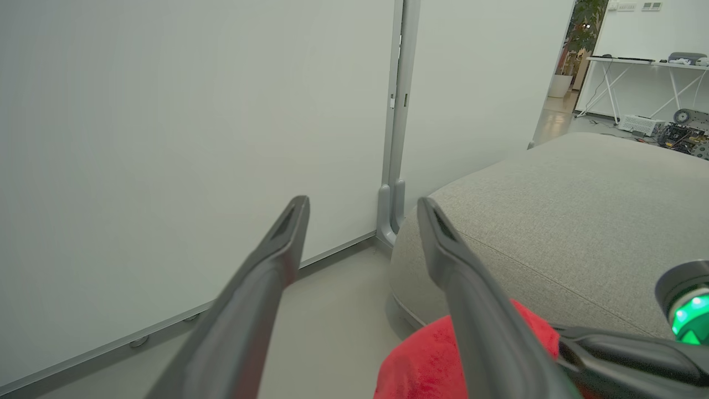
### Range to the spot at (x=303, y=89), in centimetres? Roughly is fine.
56 centimetres or so.

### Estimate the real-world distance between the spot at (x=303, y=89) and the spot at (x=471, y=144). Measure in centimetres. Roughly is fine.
Approximately 73 centimetres.

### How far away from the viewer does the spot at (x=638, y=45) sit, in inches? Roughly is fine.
That's 108 inches.

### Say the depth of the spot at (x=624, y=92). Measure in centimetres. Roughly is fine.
294 centimetres or so.

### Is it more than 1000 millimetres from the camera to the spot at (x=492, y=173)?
No.

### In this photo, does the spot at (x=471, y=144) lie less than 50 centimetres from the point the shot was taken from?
No.

